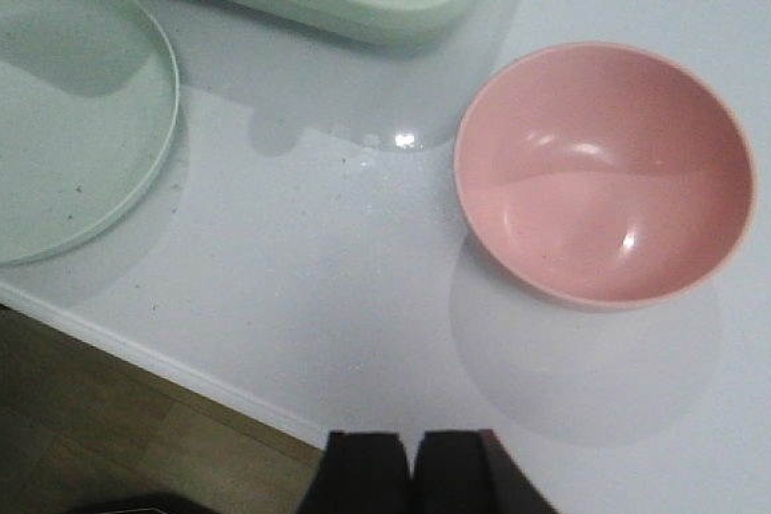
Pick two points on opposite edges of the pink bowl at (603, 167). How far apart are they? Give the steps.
Physical span ≈ 13.8 cm
Edge pixels: (500, 72), (706, 277)
Apparent span = √((706 − 500)² + (277 − 72)²) = 291 px
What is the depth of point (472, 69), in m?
0.386
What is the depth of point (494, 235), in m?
0.336
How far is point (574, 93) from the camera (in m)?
0.352
